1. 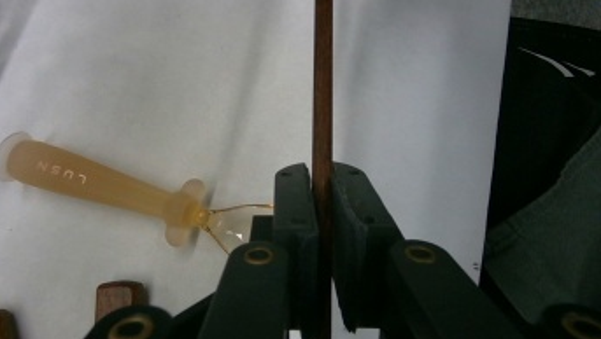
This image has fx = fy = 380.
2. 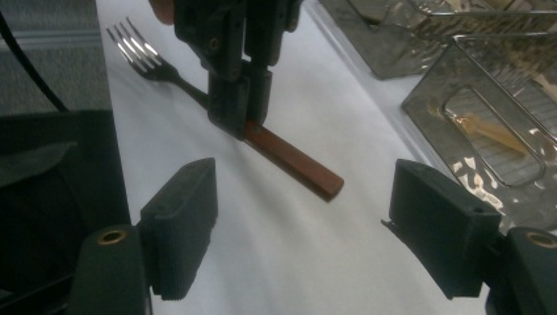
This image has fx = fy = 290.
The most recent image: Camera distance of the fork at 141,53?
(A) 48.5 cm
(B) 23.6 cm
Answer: B
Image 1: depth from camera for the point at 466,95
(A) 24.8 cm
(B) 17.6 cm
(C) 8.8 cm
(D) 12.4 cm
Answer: B
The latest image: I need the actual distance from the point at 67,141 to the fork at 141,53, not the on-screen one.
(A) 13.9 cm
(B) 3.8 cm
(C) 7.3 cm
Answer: A
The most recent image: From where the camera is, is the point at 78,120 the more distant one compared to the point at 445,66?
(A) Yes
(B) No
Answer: A
